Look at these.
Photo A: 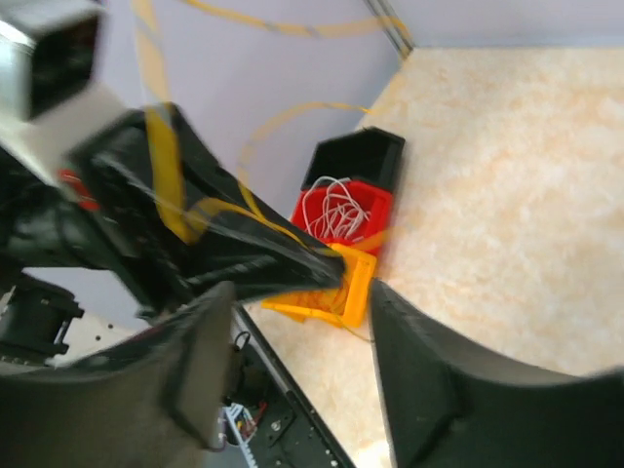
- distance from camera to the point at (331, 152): 79.2 centimeters
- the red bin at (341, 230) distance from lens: 71.3 centimeters
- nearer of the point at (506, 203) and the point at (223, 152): The point at (506, 203)
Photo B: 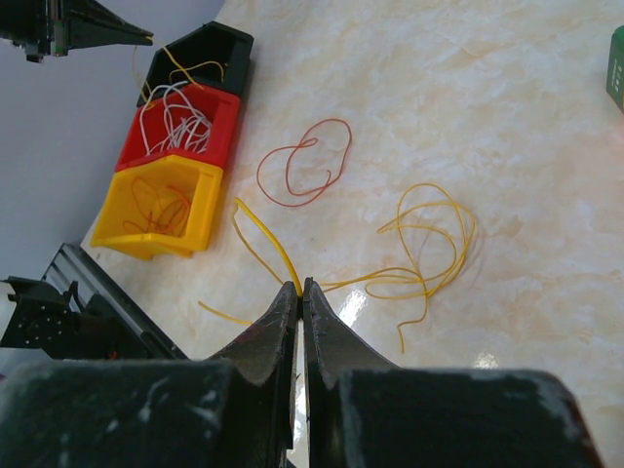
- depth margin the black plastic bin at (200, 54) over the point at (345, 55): 12.3 centimeters
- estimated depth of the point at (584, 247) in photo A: 45.5 centimeters
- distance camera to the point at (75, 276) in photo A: 74.7 centimeters
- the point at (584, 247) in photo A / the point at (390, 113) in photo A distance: 48.7 centimeters
